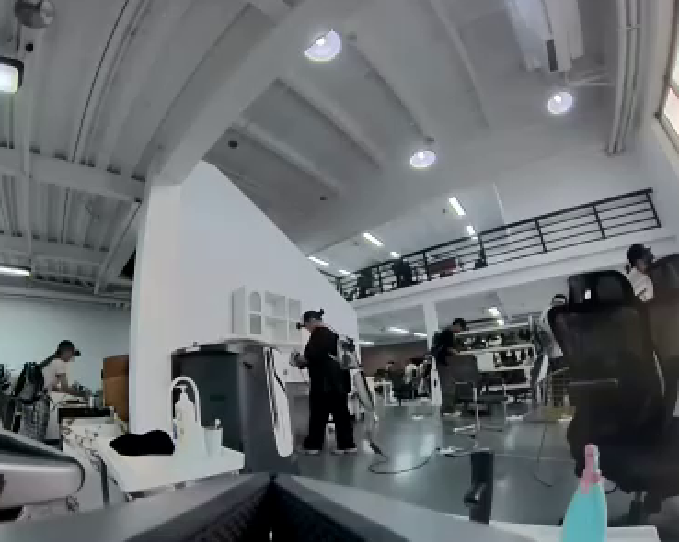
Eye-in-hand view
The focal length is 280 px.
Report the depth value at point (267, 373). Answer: 64.1 inches
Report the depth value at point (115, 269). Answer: 116.4 inches
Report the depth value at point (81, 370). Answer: 115.5 inches
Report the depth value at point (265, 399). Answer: 60.2 inches
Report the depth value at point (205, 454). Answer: 33.3 inches
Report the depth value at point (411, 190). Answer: 273.2 inches
